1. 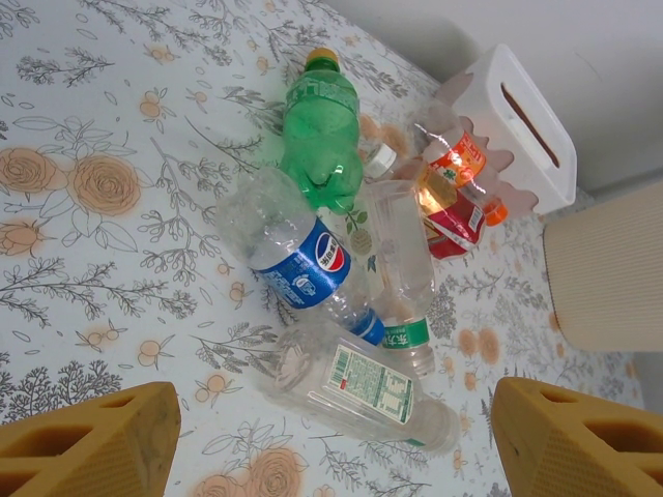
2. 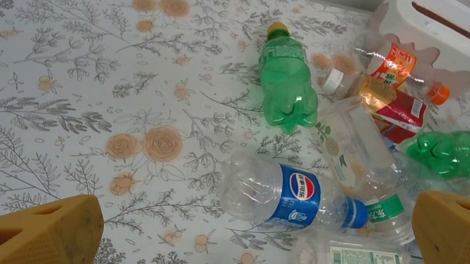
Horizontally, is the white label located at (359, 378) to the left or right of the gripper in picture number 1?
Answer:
right
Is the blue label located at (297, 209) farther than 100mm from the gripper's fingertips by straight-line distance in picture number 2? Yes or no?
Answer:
yes
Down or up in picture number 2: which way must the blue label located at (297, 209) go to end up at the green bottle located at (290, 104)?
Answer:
up
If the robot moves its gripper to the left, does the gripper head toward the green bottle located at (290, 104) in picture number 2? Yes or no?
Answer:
no
